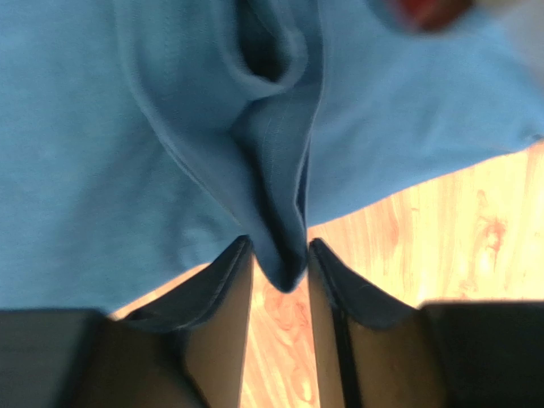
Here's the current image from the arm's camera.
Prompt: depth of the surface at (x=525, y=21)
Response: That's 19.9 centimetres.

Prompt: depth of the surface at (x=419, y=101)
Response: That's 20.4 centimetres.

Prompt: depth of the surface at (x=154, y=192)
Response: That's 16.9 centimetres.

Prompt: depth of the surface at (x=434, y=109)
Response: That's 20.9 centimetres.

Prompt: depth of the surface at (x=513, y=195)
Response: That's 28.9 centimetres.

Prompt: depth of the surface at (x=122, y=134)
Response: That's 15.3 centimetres.

